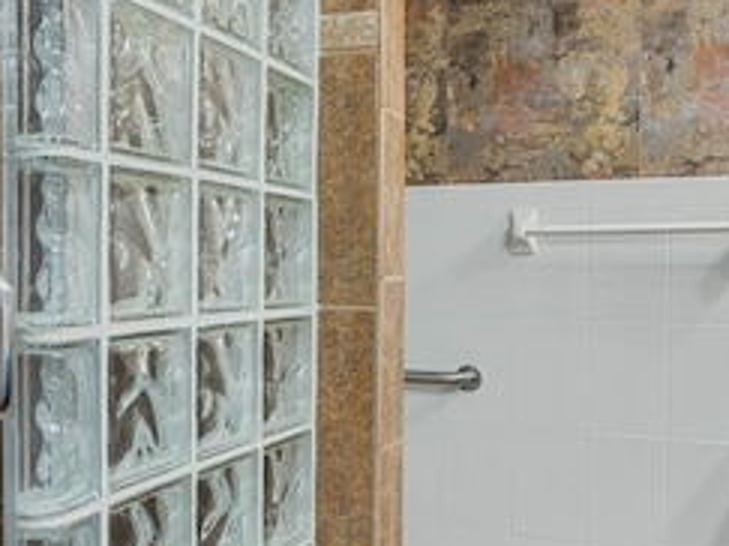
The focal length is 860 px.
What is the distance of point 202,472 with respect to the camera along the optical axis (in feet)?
4.28

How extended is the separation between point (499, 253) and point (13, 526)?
1.71 meters

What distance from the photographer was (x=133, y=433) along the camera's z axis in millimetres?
1158

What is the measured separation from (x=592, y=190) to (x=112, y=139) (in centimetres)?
160

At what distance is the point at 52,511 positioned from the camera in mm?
997

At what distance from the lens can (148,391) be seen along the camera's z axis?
1191 mm

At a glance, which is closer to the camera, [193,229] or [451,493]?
[193,229]

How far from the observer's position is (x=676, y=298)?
2310 mm

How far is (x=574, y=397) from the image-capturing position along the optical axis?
239 centimetres

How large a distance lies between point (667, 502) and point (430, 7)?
1524 millimetres

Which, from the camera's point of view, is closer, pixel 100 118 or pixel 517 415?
pixel 100 118

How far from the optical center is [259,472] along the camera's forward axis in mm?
1462

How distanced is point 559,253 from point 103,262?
160 centimetres

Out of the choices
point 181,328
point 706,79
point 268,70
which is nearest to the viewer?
point 181,328

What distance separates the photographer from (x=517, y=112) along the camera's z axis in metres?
2.47

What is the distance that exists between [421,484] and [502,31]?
1.33m

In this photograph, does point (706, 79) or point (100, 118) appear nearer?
point (100, 118)

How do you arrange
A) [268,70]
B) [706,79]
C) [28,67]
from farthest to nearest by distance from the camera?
1. [706,79]
2. [268,70]
3. [28,67]

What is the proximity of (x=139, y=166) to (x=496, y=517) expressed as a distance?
1.70 metres

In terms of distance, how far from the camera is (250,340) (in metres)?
1.44

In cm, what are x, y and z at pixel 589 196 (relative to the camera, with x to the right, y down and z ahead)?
(60, -21, 239)

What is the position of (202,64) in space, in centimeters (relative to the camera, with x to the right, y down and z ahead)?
(-25, -32, 131)

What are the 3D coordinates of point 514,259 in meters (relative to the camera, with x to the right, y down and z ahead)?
(0.41, -0.04, 2.45)
